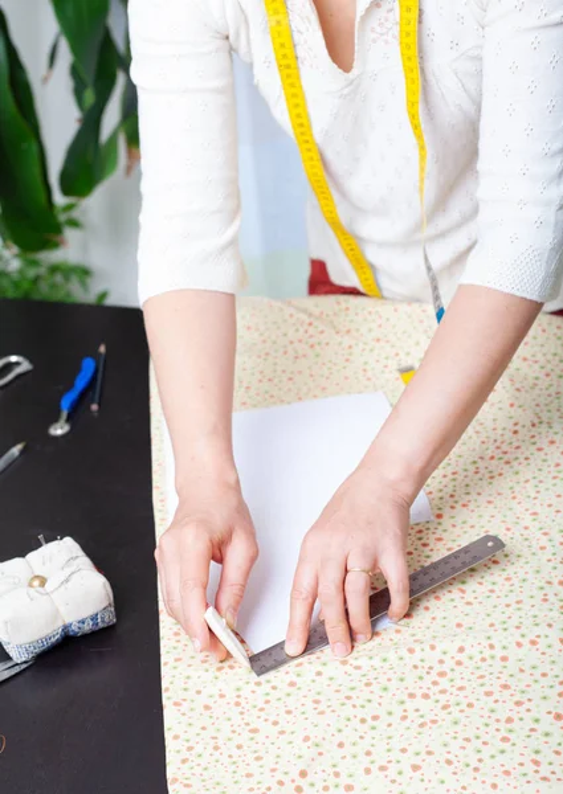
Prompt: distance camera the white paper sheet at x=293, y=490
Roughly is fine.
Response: 46 inches

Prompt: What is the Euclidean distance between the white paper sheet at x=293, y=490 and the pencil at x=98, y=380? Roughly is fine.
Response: 11 inches

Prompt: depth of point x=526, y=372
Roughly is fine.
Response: 50 inches

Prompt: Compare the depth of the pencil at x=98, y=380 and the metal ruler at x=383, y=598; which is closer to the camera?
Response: the metal ruler

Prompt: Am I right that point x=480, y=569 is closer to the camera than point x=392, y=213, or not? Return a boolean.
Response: true

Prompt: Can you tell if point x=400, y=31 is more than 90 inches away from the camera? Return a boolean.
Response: false

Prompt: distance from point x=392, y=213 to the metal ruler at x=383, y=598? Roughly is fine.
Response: 16 inches

